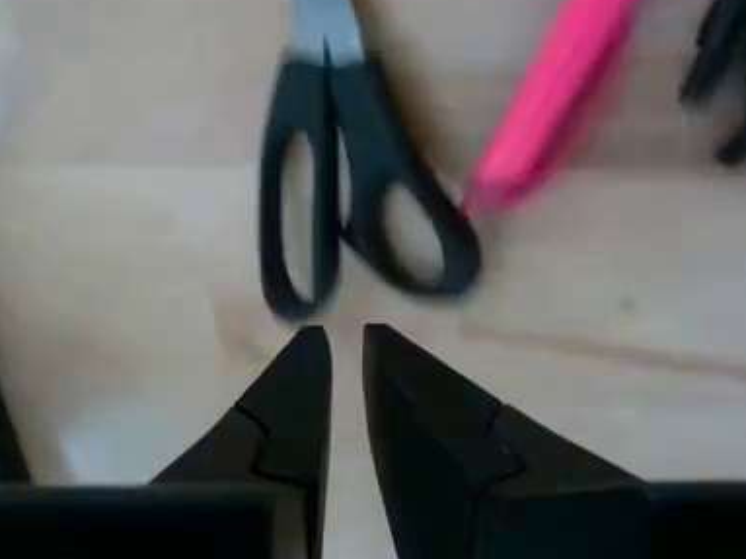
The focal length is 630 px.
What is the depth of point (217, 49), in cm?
18.1
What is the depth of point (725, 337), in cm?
12.9
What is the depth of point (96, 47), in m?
0.212
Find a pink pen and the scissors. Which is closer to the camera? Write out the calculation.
Pink pen: pixel (585, 36), depth ≈ 12.0 cm
Scissors: pixel (330, 94), depth ≈ 15.9 cm
Depths: 12.0 < 15.9
Closer to the camera: pink pen
